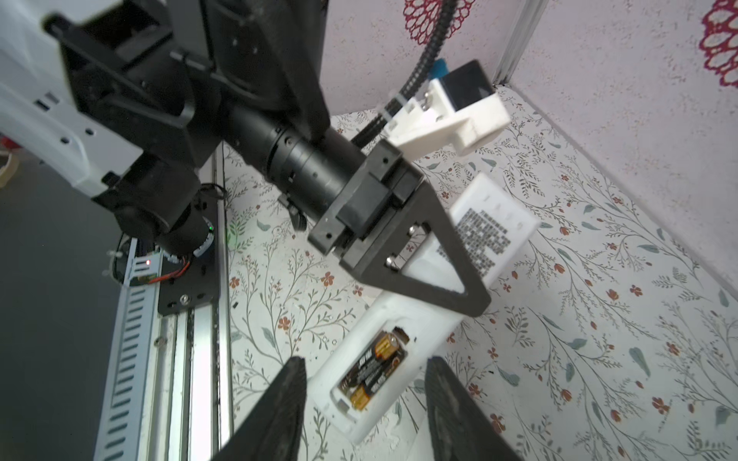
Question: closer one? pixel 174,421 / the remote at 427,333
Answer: The nearer one is the remote at 427,333.

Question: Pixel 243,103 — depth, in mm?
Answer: It's 160 mm away.

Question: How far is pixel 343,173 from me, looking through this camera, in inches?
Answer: 6.1 in or so.

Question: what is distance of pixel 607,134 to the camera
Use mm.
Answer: Its depth is about 530 mm.

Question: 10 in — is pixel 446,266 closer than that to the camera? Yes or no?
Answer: Yes

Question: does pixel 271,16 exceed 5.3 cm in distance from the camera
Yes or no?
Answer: Yes

